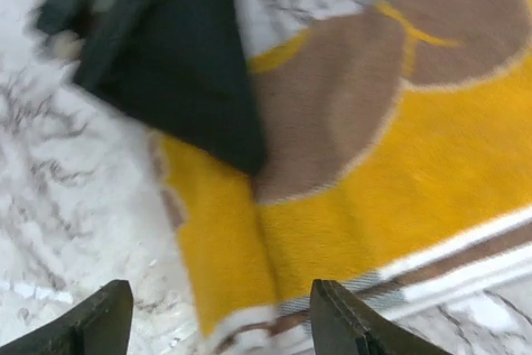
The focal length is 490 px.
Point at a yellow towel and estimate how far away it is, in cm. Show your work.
Pixel: (476, 156)
Edges: (367, 9), (461, 294)
Size in pixels = √((461 - 367)² + (294 - 9)²) = 300 px
True size ≈ 13.4 cm
Depth = focal length × true size / size in pixels = 490 × 13.4 / 300 = 21.9 cm
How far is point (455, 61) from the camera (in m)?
0.21
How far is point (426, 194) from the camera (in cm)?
20.9
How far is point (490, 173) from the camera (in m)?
0.20
